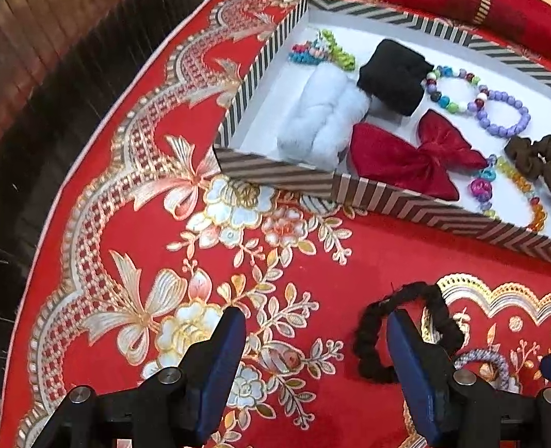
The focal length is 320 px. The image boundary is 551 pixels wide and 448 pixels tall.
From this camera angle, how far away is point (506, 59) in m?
0.242

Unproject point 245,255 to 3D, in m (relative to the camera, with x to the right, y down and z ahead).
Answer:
(-0.019, 0.020, 0.201)

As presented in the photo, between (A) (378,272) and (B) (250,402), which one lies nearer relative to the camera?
(B) (250,402)

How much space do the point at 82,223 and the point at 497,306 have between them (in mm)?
314

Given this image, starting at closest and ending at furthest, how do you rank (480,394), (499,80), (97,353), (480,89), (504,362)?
(480,394), (504,362), (97,353), (480,89), (499,80)

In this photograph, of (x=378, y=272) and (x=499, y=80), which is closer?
(x=378, y=272)

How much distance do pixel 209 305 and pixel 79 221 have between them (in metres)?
0.135

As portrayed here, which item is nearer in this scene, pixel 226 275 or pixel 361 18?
pixel 226 275

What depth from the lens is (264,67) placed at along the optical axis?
239mm

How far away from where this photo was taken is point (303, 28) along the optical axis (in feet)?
0.957

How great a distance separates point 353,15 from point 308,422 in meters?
0.363

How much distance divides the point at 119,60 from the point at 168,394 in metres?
0.468

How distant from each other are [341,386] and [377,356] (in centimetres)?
2.8

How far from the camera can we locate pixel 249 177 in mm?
211

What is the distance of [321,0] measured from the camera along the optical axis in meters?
0.275

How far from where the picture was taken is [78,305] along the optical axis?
0.646 feet

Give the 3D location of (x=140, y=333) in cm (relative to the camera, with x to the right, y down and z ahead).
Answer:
(-9.0, 6.9, 18.6)

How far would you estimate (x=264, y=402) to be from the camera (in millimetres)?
163

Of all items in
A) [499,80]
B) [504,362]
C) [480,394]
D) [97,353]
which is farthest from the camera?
[499,80]

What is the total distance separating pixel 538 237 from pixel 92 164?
0.348 meters

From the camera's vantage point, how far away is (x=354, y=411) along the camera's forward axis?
0.512 feet

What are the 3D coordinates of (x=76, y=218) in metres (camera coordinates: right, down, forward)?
(-0.165, -0.007, 0.227)

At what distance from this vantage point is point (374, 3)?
32.5 centimetres
